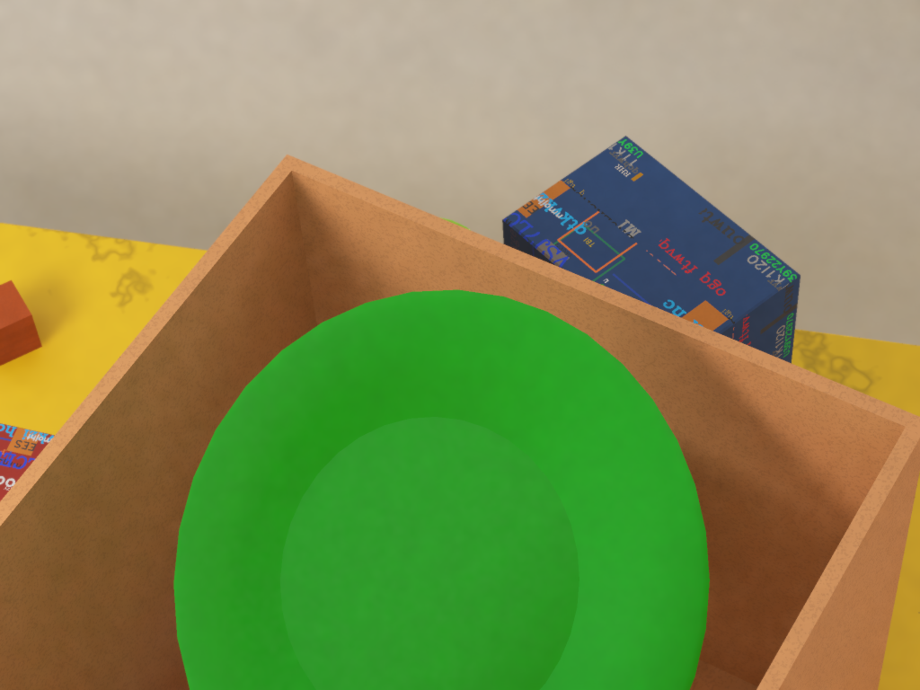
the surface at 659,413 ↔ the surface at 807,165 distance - 48.5 centimeters
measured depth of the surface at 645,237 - 88.8 centimeters
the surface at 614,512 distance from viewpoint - 79.1 centimeters
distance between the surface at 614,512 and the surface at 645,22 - 45.3 centimeters
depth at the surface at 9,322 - 107.1 centimeters
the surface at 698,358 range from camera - 80.6 centimeters
